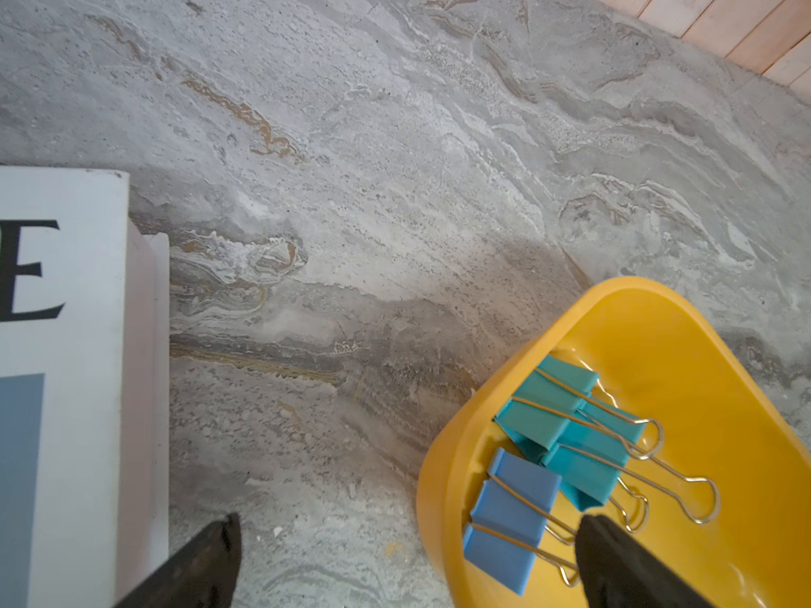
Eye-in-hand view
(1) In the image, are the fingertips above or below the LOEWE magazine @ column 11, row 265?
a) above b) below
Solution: b
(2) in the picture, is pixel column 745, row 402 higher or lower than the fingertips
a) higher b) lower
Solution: a
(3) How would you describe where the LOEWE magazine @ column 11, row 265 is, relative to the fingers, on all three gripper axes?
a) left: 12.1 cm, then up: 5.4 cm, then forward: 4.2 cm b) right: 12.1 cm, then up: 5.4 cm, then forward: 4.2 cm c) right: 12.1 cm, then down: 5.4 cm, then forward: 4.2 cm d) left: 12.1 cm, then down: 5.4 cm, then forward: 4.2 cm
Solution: a
